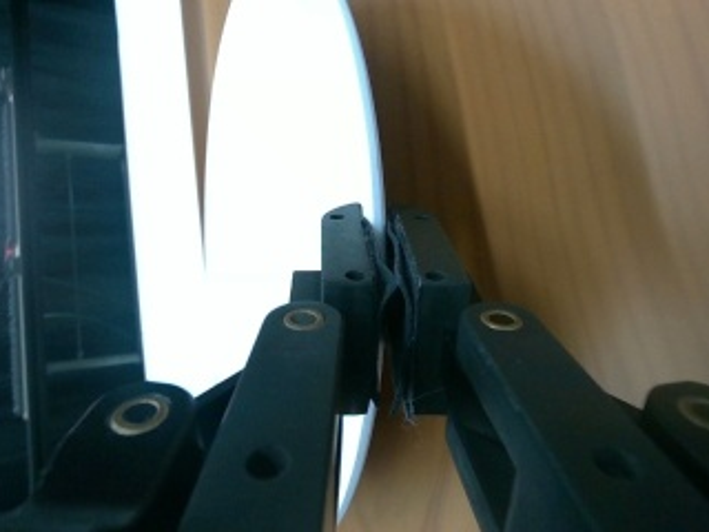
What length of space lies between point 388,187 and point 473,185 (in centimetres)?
3.6

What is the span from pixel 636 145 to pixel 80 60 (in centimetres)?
184.8

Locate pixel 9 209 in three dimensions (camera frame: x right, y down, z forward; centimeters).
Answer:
(-100.6, -16.5, 137.1)

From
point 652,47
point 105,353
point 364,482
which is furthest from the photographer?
point 105,353

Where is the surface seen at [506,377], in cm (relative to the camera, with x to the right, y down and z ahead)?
(2.0, 1.5, 6.5)

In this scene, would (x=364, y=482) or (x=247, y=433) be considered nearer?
(x=247, y=433)

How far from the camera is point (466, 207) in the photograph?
5.42 inches

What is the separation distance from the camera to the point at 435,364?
8.9 cm

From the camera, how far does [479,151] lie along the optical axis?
0.438 feet

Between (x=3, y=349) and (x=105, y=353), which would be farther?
(x=105, y=353)

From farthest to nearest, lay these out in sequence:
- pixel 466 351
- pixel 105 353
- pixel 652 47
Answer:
pixel 105 353, pixel 652 47, pixel 466 351

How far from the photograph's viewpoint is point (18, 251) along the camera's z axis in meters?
1.18

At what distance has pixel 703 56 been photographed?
0.09 metres

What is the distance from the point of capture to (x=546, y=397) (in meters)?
0.06

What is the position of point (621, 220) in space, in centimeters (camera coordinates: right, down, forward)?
(5.7, -1.0, 10.3)

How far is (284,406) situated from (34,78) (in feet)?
5.99

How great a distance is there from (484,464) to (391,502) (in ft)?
0.34

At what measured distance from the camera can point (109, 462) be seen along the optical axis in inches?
2.11

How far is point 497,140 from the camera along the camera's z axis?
128mm

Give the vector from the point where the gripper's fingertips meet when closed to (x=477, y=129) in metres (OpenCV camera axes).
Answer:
(0.032, -0.033, 0.026)

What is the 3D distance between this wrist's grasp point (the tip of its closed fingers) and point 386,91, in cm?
7.9

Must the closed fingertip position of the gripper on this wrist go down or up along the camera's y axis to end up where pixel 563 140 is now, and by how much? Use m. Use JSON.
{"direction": "up", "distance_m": 0.025}

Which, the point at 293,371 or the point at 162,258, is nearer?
the point at 293,371

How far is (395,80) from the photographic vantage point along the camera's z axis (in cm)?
16.1

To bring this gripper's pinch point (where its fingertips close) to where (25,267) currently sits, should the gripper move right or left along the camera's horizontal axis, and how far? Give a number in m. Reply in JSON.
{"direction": "left", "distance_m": 0.822}

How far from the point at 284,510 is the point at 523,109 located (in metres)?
0.11
